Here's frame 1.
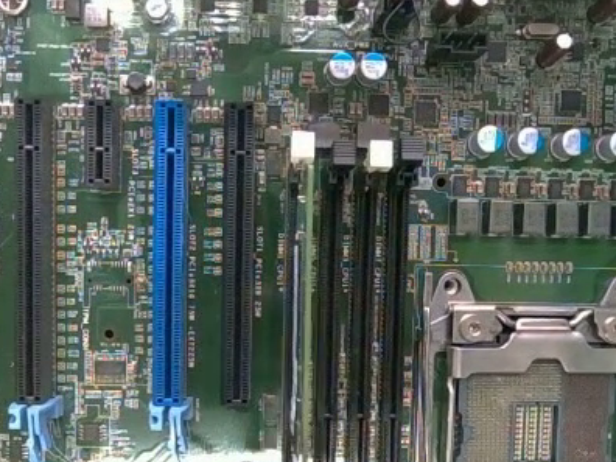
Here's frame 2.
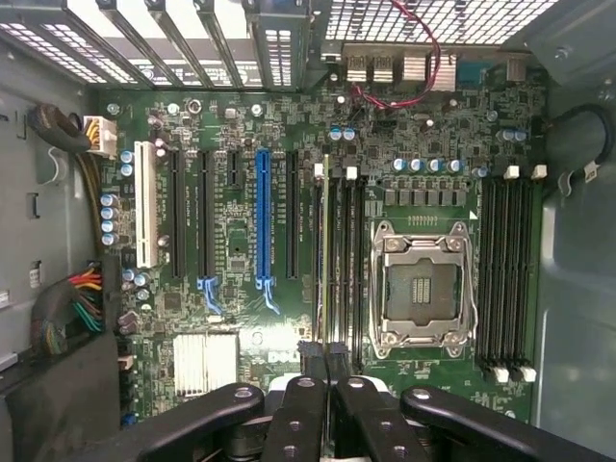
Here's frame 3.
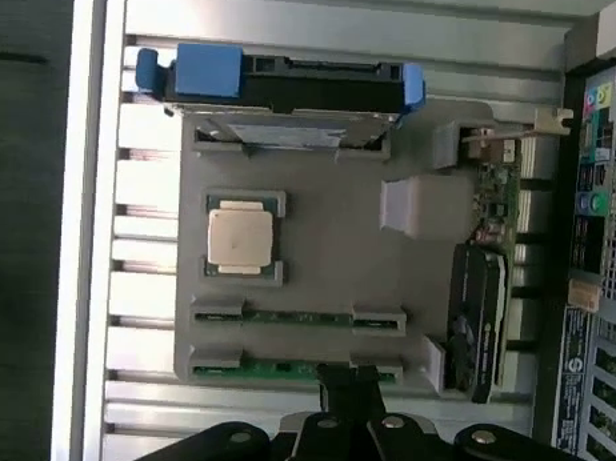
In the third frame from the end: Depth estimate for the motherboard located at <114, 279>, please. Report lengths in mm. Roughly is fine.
The motherboard located at <114, 279> sits 187 mm from the camera.
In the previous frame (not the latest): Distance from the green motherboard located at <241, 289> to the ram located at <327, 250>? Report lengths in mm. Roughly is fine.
Between the ram located at <327, 250> and the green motherboard located at <241, 289>, the distance is 69 mm.
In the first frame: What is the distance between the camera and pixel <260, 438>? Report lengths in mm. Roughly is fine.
The distance from the camera to pixel <260, 438> is 189 mm.
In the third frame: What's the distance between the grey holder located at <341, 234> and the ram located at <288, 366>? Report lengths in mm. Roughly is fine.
The estimated distance from the ram located at <288, 366> to the grey holder located at <341, 234> is 100 mm.
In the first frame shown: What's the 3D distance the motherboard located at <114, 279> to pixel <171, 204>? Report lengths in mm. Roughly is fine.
Going straight from the motherboard located at <114, 279> to pixel <171, 204> covers 30 mm.
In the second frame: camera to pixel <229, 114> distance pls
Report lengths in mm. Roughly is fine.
Pixel <229, 114> appears at a camera distance of 268 mm.
